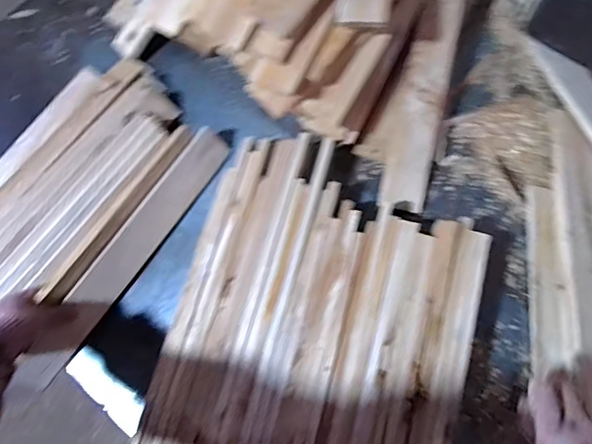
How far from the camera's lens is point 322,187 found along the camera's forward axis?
0.714m

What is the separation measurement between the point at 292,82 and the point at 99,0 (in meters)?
0.548

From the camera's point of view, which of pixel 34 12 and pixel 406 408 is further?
pixel 34 12

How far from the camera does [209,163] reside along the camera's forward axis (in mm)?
791

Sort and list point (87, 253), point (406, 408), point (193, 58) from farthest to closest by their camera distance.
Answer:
point (193, 58) → point (87, 253) → point (406, 408)

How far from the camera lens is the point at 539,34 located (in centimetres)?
65.2

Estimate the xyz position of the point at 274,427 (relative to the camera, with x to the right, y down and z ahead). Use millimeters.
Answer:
(-26, 274, 635)

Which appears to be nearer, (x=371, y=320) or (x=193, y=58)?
(x=371, y=320)

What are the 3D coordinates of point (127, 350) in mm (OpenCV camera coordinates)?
(-266, 202, 766)

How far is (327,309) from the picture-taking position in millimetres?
667

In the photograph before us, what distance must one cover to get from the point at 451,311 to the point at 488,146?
0.304 m

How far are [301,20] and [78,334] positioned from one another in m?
0.585

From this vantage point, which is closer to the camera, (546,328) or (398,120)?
(546,328)

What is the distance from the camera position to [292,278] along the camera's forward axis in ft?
2.239

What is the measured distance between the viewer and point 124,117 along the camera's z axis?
793 mm

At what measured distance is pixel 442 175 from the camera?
0.757 metres

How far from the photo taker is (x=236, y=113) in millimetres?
857

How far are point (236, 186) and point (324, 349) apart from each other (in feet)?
0.928

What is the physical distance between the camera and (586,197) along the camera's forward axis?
0.686 metres

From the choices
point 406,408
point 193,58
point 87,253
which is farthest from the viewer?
point 193,58

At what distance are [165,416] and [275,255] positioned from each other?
26.1 cm

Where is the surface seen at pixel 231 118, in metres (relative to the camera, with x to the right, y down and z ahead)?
(-0.119, -0.197, 0.847)

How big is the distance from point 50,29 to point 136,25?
0.220m
